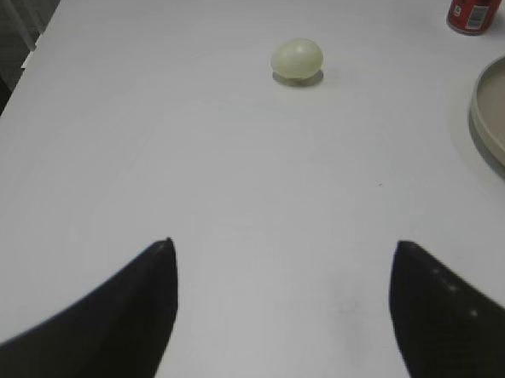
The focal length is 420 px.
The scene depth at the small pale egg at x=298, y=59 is 45.5 centimeters.
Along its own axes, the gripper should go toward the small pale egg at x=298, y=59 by 2.3 centimeters right and 1.1 centimeters up.
